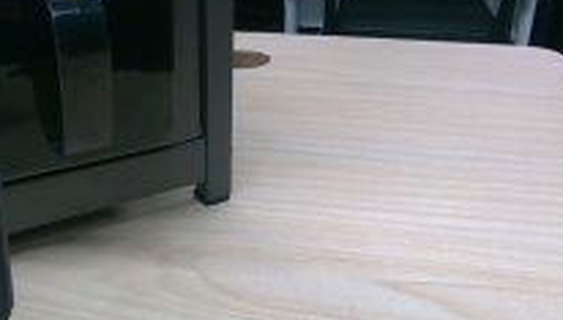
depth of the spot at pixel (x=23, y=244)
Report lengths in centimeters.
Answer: 34.9 cm
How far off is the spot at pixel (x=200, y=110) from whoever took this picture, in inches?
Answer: 14.9 in
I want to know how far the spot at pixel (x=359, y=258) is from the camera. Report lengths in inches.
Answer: 13.7 in
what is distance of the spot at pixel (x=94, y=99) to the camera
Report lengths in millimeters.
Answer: 281 mm
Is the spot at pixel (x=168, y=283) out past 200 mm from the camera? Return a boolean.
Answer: True
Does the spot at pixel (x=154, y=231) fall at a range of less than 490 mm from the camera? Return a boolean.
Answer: True
